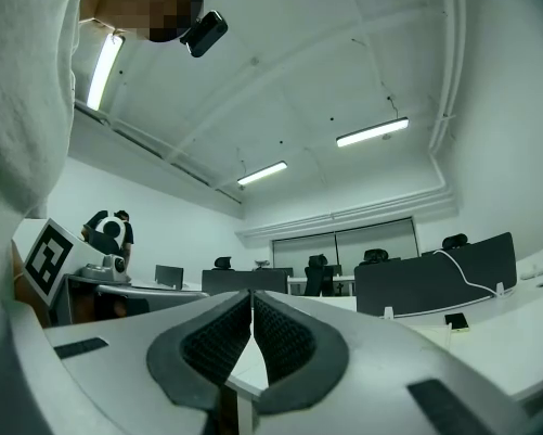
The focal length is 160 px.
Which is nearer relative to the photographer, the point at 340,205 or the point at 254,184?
the point at 340,205

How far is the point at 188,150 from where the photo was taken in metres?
3.179

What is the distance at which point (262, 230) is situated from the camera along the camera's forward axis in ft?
14.284

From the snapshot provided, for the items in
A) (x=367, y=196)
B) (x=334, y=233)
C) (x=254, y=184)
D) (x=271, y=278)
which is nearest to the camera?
(x=271, y=278)

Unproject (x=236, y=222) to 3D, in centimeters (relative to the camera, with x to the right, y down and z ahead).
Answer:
(-103.8, 16.9, 481.2)

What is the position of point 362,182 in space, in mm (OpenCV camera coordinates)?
(2081, -768, 3478)

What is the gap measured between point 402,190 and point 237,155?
3.669 m

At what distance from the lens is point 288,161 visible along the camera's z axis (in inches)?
143.87

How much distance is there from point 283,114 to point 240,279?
2700 mm

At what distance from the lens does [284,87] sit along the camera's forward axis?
6.797ft

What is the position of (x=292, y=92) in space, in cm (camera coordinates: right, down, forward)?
(36.8, -193.0, 216.5)

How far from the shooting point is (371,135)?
7.249 ft

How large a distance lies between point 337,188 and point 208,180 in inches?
132.72

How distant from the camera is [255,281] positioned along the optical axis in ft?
3.323

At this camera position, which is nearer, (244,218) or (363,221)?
(363,221)

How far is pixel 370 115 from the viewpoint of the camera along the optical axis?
2.494 meters

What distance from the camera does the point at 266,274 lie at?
3.229ft

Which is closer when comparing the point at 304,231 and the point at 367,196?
the point at 367,196

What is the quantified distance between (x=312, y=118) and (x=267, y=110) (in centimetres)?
83.8

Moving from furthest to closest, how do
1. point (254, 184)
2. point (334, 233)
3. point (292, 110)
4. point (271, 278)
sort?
1. point (254, 184)
2. point (334, 233)
3. point (292, 110)
4. point (271, 278)

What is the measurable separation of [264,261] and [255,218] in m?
1.699

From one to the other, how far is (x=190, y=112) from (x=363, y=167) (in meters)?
3.816

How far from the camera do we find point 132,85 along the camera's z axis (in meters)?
1.560
